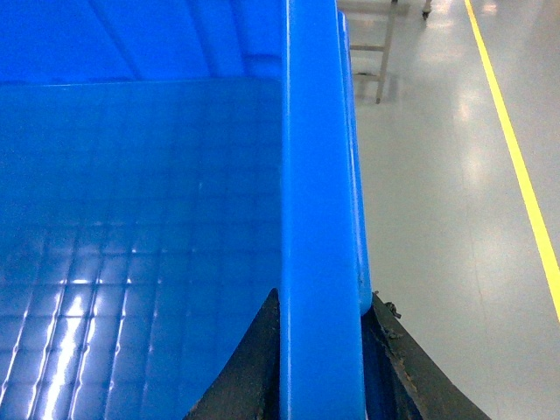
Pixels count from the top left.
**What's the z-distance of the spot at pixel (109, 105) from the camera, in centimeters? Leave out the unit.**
28.8

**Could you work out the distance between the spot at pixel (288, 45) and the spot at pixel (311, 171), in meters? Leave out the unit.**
0.037

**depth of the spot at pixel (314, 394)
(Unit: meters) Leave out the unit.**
0.064

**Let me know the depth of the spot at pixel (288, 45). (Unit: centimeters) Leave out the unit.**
9.0

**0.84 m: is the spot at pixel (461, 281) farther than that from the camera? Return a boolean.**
True

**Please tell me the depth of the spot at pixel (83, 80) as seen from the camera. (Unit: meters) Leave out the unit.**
0.293

